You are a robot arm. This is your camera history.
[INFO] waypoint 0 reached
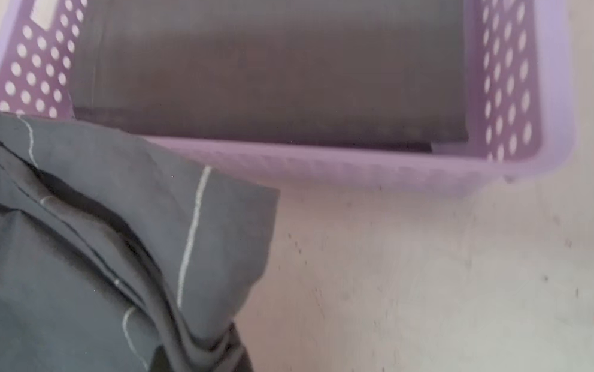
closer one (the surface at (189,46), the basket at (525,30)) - the basket at (525,30)
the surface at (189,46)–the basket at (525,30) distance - 7.6 inches
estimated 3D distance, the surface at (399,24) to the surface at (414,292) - 6.0 inches
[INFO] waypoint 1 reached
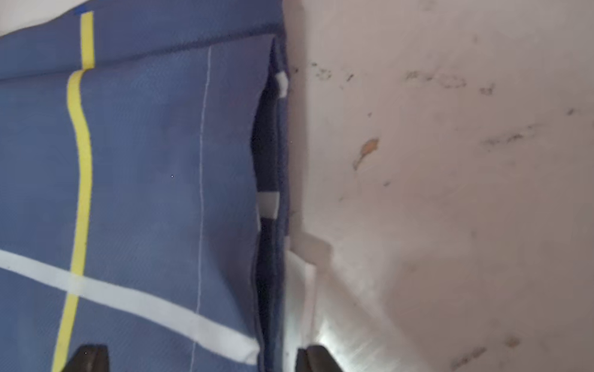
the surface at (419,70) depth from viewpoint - 4.9 inches
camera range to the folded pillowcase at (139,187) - 6.1 inches
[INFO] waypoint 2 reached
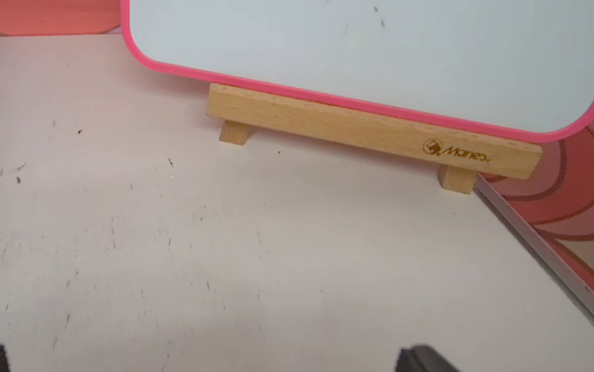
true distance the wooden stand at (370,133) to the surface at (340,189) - 1.6 inches
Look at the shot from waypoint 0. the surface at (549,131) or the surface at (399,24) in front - the surface at (549,131)
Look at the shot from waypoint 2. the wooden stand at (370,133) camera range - 10.5 inches
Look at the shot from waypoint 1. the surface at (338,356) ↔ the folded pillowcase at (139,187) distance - 3.6 inches
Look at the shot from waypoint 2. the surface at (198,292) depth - 8.1 inches
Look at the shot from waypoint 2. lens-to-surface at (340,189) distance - 11.2 inches
